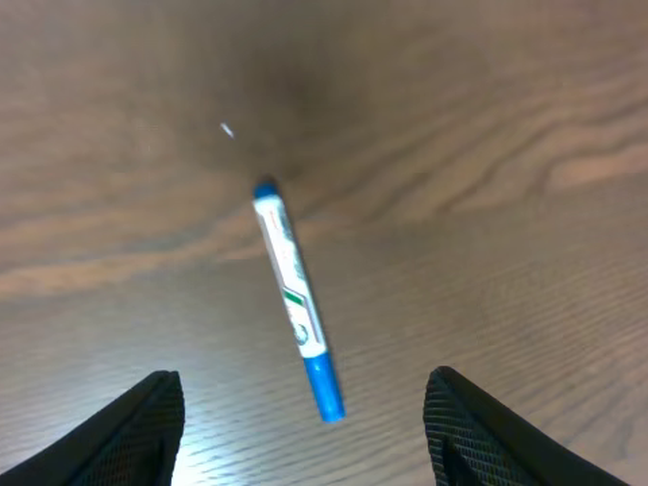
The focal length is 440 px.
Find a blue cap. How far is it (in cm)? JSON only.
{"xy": [320, 369], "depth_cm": 24.8}
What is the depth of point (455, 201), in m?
0.281
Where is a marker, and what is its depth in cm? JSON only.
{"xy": [281, 243], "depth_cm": 25.0}
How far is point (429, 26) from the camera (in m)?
0.289
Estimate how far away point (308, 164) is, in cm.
26.9
